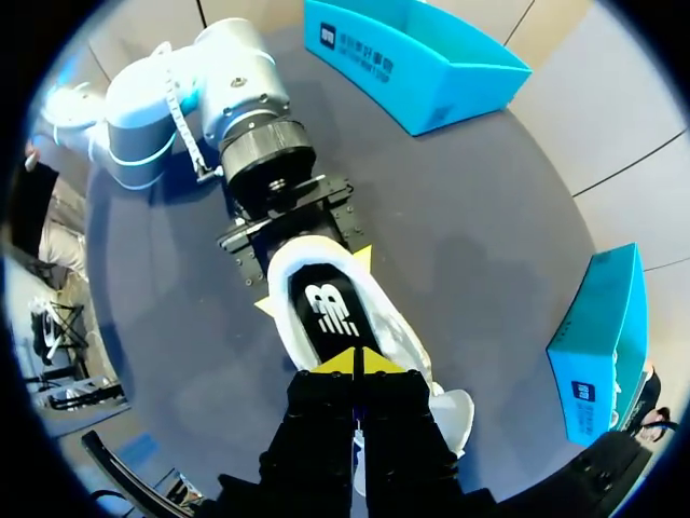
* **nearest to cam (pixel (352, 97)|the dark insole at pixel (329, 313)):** dark insole at pixel (329, 313)
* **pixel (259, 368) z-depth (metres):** 0.223
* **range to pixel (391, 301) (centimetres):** 25.3
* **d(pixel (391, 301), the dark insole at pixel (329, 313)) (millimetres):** 83
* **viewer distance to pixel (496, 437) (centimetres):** 23.4
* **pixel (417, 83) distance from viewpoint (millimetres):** 213
